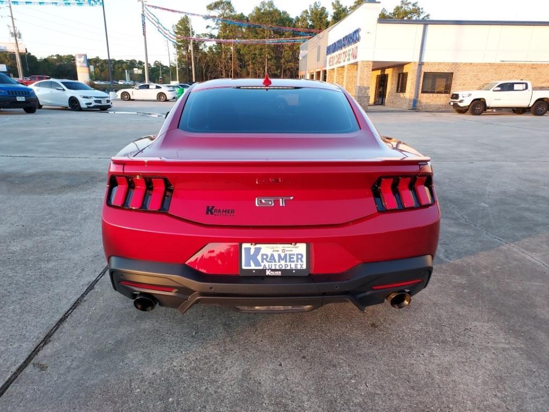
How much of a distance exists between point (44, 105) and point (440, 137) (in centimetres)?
2133

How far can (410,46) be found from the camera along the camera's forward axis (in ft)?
78.6

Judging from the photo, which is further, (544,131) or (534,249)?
(544,131)

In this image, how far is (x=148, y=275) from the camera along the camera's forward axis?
192cm

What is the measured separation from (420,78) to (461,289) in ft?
82.7

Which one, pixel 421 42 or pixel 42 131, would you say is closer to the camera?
pixel 42 131

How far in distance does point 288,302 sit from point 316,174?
26.9 inches

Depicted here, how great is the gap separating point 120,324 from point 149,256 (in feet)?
2.63

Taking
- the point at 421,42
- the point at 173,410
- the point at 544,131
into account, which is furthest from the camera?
the point at 421,42

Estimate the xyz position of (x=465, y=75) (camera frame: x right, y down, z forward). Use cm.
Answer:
(1289, -880, 2459)

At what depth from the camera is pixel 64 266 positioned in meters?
3.14

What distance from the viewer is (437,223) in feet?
6.67

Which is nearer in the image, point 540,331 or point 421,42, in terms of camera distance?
point 540,331

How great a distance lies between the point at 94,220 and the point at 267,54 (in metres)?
75.4

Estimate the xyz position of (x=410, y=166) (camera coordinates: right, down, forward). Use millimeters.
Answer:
(731, -214, 1953)

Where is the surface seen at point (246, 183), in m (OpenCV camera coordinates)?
(-0.14, -0.11, 1.82)

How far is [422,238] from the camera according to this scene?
78.4 inches

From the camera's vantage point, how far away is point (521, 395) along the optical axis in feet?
6.21

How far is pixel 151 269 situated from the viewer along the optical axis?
192 cm

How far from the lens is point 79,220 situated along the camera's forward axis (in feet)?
13.7

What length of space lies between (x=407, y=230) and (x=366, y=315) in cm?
90

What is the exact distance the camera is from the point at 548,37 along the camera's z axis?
931 inches

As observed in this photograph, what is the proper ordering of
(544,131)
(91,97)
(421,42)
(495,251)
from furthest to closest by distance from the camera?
(421,42)
(91,97)
(544,131)
(495,251)
